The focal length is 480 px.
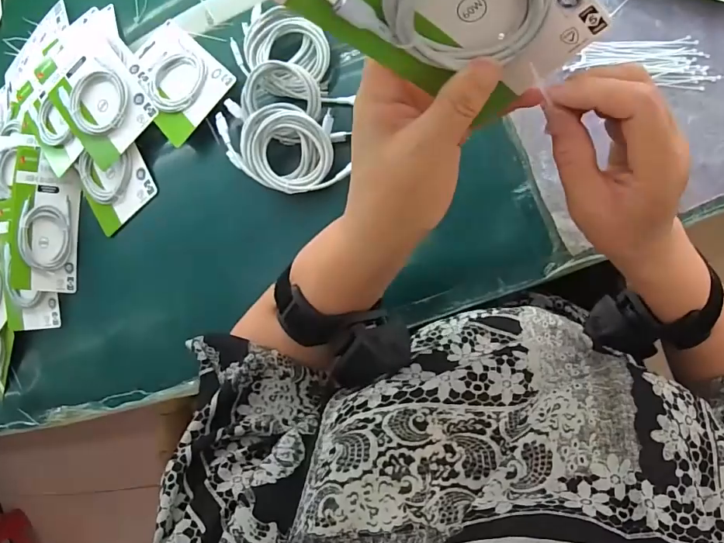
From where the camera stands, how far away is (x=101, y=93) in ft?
1.61

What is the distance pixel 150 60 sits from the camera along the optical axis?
1.746ft

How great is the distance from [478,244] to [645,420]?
25.1 cm

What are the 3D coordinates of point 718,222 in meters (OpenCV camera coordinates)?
(0.889, -0.108, 0.951)

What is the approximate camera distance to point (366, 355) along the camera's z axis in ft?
0.98

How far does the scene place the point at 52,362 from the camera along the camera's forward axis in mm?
596

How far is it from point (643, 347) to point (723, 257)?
38.89 inches

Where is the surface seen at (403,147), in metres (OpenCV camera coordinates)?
(0.020, -0.060, 0.227)

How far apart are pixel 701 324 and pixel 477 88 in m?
0.22

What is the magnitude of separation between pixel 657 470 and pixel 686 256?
13.7 cm

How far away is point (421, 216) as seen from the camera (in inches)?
9.68

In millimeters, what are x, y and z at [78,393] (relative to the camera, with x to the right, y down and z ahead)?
(-415, 180, 584)

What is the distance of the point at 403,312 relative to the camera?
0.46 m

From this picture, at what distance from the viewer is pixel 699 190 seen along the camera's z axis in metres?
0.37

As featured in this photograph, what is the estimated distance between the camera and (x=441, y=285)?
1.466 ft

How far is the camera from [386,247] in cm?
25.5
